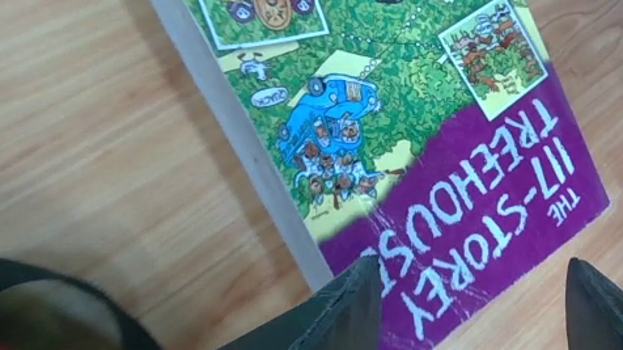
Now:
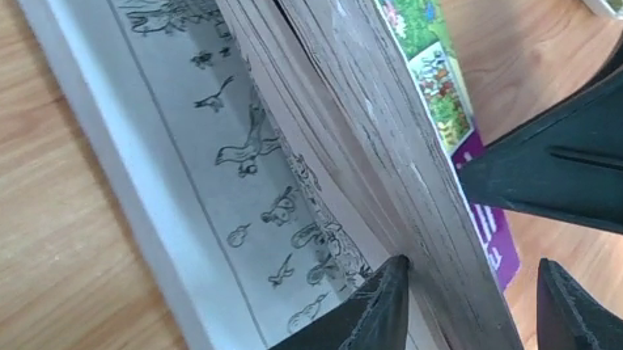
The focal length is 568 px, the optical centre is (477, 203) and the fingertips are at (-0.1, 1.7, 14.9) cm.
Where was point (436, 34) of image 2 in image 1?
out of view
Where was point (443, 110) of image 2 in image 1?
[503, 62]
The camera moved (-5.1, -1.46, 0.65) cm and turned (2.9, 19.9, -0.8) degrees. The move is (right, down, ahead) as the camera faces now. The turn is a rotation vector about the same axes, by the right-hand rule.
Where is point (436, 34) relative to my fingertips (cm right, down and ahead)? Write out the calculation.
In image 1: out of view, so can't triangulate
Estimated depth ~ 21.9 cm
Right of the camera = (x - centre x) * depth / focal length = (436 - 477) * 21.9 / 568 = -1.6 cm
Down from the camera = (y - centre y) * depth / focal length = (34 - 203) * 21.9 / 568 = -6.5 cm
From the fingertips = (right, down, depth) - fingertips = (-1.6, -6.5, 21.9) - (-0.1, 1.7, 14.9) = (-1.5, -8.2, 7.0) cm
Would the fingertips close on that exact spot? no
